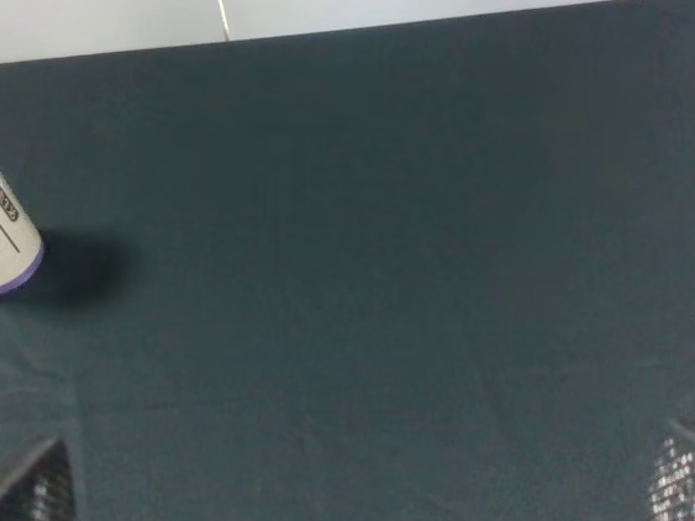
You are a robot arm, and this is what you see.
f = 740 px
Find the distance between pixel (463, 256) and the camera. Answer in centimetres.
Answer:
47.2 cm
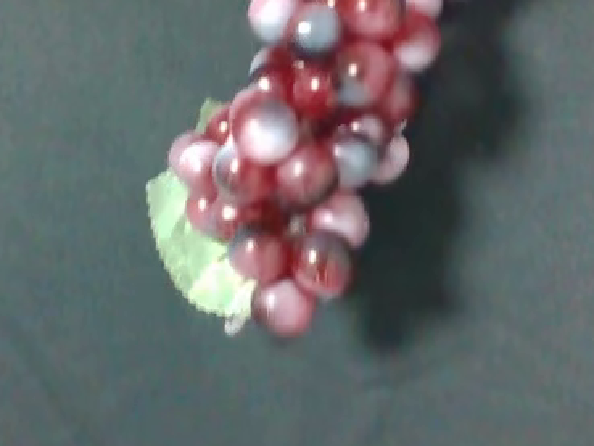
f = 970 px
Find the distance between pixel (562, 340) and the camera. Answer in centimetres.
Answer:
33.8 cm
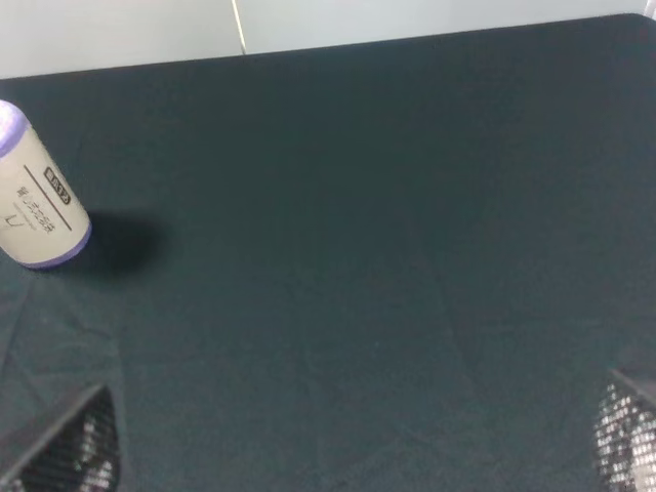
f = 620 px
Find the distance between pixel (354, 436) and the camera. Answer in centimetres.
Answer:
36.9 cm
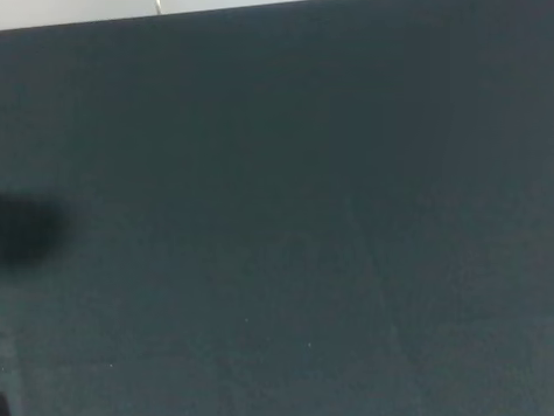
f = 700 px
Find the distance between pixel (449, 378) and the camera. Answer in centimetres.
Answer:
38.8 cm
